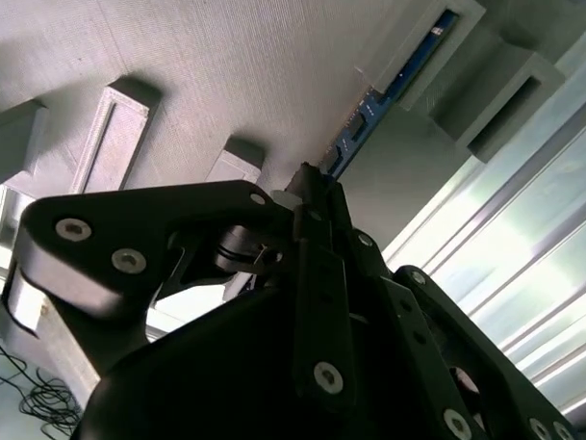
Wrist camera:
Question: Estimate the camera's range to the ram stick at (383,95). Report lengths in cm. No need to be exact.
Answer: roughly 13 cm

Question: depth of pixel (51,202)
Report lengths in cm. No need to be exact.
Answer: roughly 8 cm

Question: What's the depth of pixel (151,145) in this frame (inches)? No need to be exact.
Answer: roughly 6 in

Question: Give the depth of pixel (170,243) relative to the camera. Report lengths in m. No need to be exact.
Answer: roughly 0.09 m

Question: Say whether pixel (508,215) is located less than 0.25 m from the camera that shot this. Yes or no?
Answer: yes

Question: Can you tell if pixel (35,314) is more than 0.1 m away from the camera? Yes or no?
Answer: no

